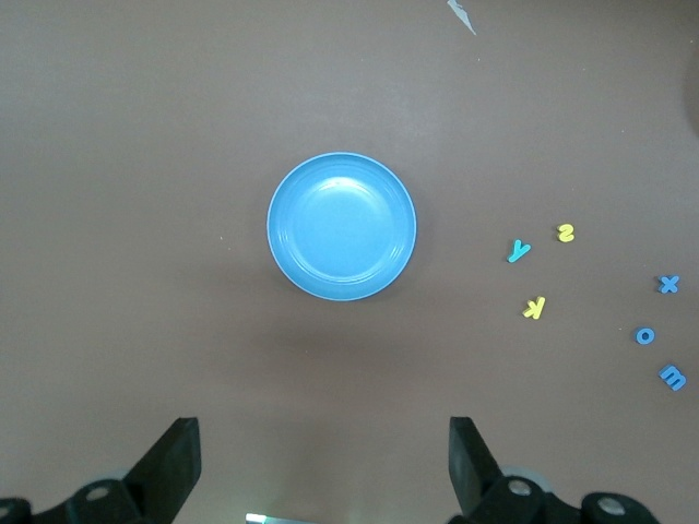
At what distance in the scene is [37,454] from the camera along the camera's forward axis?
25.73 inches

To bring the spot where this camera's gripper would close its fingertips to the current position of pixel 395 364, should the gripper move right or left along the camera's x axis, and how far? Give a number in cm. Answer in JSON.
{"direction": "right", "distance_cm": 7.3}

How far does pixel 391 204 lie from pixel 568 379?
0.371 metres

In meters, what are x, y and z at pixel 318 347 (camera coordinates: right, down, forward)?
(-0.050, 0.118, 0.616)

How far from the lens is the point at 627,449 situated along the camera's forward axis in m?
0.644

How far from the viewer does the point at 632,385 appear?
625 millimetres

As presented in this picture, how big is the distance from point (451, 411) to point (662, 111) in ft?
1.641

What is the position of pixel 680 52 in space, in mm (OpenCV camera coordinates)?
(419, -273, 537)

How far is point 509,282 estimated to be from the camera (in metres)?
0.596

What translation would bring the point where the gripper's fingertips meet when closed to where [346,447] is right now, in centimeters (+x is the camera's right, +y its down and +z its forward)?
(0.1, 21.4, 48.2)

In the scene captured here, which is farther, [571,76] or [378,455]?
[378,455]

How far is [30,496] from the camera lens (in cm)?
66.7

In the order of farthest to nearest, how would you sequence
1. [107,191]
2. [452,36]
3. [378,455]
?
1. [378,455]
2. [107,191]
3. [452,36]

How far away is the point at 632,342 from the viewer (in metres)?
0.612

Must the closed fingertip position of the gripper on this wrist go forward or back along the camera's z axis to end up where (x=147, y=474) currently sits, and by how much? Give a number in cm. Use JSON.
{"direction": "back", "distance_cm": 5.1}

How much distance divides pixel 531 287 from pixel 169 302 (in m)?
0.516

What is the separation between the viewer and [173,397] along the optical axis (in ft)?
2.078

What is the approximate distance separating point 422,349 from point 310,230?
0.235 m

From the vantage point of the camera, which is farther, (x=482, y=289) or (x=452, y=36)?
(x=482, y=289)

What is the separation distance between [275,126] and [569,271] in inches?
17.79

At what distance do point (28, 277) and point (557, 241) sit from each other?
75.0cm

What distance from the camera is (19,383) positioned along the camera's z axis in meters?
0.631

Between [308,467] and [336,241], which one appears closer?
[336,241]

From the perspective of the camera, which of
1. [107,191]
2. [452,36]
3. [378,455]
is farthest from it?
[378,455]

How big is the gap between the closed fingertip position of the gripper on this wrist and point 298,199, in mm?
435

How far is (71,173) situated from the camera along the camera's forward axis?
572mm

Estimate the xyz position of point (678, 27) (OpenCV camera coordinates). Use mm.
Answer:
(411, -301, 531)
